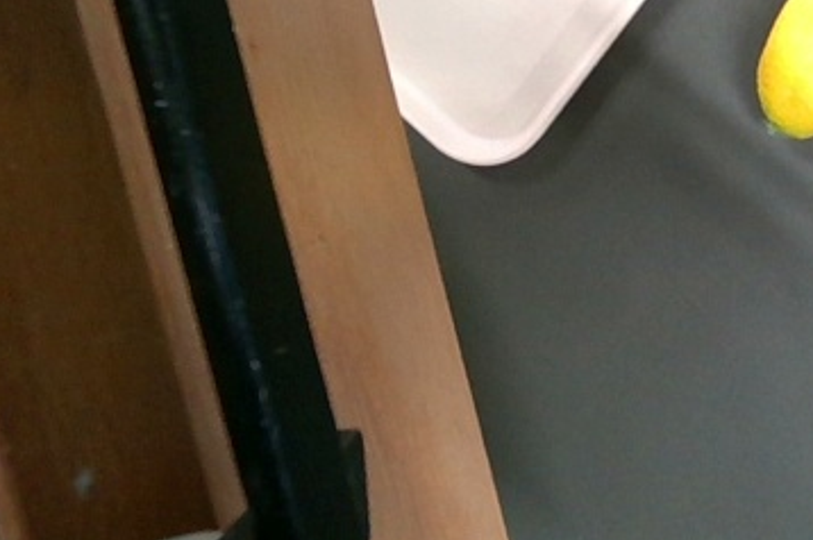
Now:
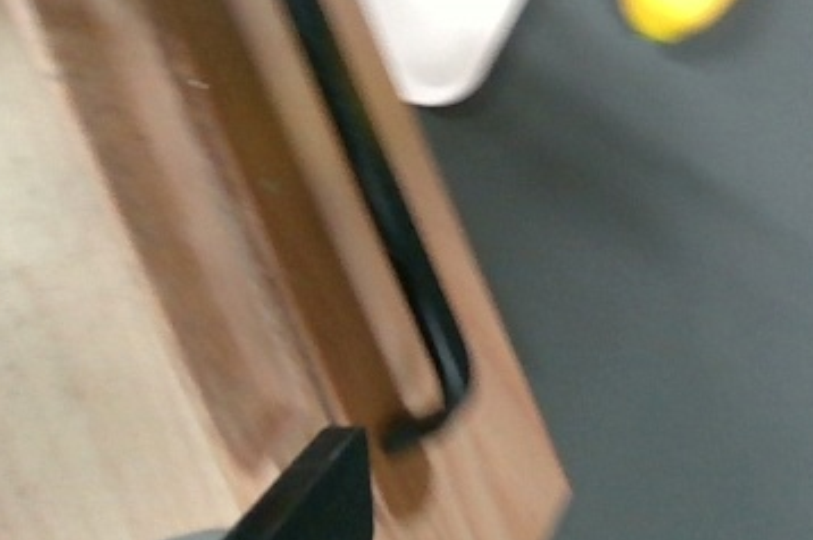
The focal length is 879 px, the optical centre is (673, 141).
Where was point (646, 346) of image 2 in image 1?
[710, 510]
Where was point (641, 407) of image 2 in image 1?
out of view
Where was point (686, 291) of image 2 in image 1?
[775, 453]
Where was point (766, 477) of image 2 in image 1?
out of view
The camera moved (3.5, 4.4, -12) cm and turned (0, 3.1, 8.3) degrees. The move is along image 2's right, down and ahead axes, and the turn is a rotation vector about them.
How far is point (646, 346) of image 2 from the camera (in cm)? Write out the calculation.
In image 1: (710, 510)
Lens distortion: small
Without the rotation = (710, 510) rotated by (0, -3.1, -8.3) degrees = (715, 503)
Parallax in y = 503 − 346 = 157 px
Pixels from centre = 503 − 141 = 362 px
Depth = (focal length × move down − pixels from centre × move ahead) / parallax = (879 × 4.4 − 362 × (-12)) / 157 = (3867.6 − (-4344)) / 157 = 8211.6 / 157 = 52.3 cm
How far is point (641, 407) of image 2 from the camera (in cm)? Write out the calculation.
In image 1: out of view, so can't triangulate
Depth by eye ≈ 52.4 cm
